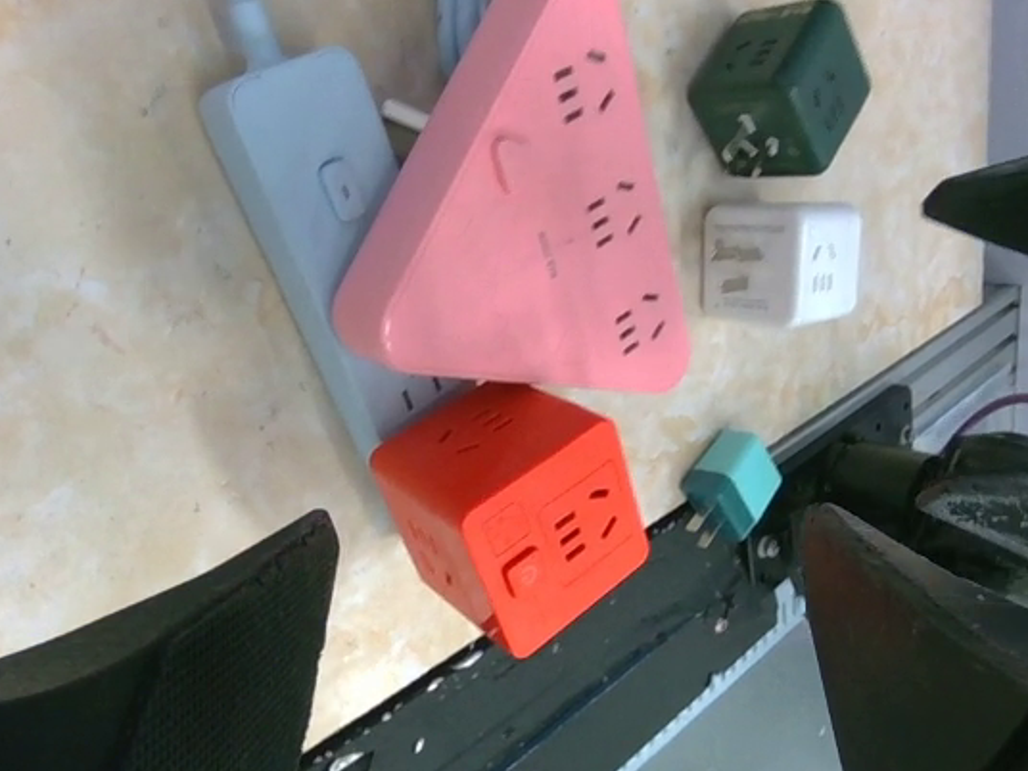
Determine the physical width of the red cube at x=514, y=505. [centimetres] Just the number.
8.1
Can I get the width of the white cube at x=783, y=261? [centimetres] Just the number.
7.7
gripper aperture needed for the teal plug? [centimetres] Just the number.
5.9
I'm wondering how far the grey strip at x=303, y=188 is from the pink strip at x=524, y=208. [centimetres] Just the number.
6.4
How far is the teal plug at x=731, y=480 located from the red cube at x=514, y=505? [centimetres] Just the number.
20.7
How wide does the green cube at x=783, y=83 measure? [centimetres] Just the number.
8.0
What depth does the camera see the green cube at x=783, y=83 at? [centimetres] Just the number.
35.3
